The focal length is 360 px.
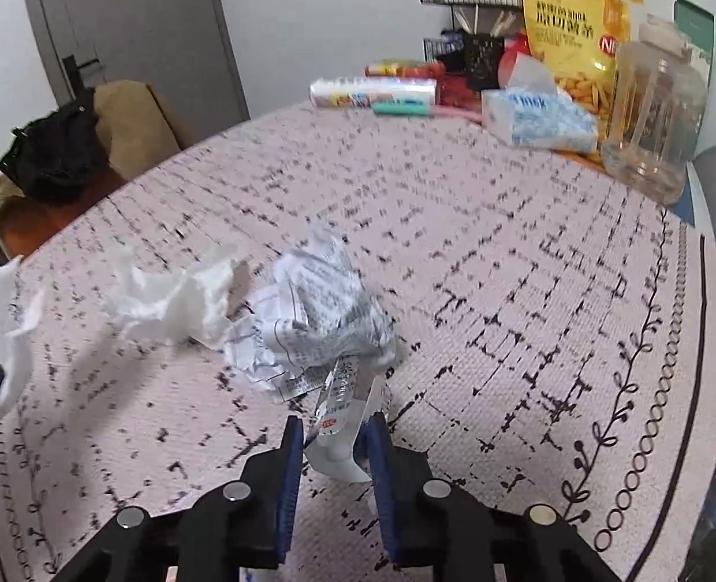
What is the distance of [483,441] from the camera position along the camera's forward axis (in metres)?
0.14

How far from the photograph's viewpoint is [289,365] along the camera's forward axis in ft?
0.49

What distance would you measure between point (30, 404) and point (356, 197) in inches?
12.56

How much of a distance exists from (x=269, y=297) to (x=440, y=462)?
106mm

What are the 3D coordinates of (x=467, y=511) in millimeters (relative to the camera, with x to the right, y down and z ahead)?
(26, 49, 66)

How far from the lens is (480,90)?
615 mm

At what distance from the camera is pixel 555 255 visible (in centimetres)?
23.2

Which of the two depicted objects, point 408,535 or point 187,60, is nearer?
point 408,535

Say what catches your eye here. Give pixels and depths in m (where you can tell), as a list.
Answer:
- patterned tablecloth [506,260]: 0.231 m
- crinkled clear plastic wrapper [342,399]

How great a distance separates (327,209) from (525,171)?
0.21 metres

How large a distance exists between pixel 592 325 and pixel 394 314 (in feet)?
0.41

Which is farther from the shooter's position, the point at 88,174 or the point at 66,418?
the point at 88,174

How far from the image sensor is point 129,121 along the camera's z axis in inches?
21.82

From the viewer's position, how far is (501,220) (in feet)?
0.87

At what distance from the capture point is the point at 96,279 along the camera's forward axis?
0.872 ft

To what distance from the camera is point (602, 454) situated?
0.13 meters

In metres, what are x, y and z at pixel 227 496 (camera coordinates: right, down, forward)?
(-0.031, 0.048, 0.069)

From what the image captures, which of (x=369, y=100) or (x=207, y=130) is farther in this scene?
(x=207, y=130)
